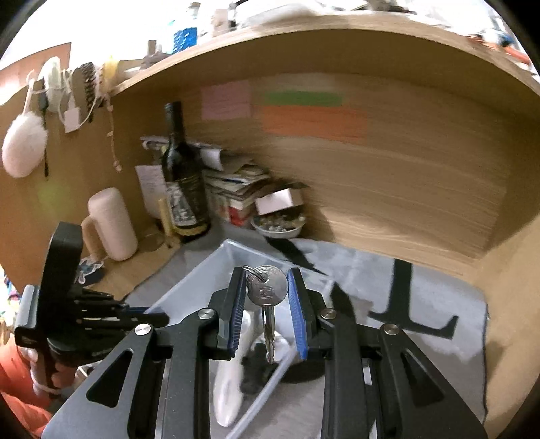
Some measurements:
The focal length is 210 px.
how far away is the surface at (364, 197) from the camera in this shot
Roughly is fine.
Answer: 14 inches
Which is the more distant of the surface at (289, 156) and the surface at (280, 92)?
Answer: the surface at (289, 156)
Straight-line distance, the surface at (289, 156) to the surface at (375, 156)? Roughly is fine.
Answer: 7 inches
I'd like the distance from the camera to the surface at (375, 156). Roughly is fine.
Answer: 13 inches
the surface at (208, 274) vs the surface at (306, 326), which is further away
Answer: the surface at (208, 274)
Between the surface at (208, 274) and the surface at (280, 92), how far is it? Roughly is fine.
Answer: 14 inches
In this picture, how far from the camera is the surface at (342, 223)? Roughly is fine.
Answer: 16 inches
